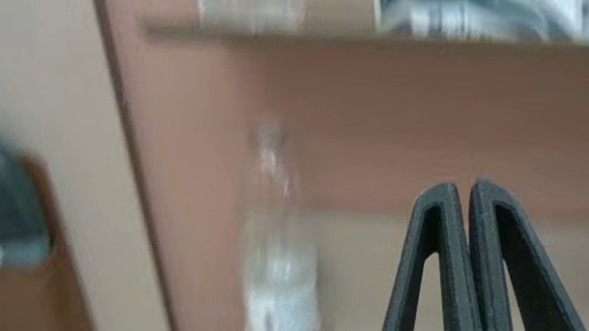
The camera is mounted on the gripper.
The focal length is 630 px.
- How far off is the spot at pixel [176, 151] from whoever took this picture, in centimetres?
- Roughly 61.3cm.
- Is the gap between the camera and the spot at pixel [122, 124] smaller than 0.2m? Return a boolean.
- False
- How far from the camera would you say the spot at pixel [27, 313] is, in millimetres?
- Maybe 694mm.
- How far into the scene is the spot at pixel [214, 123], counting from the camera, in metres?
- The spot at pixel [214, 123] sits about 0.590m away.
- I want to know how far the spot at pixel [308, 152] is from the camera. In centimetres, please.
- 58.2cm from the camera.
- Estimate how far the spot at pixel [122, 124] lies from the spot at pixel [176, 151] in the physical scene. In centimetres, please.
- It comes to 5.1cm.
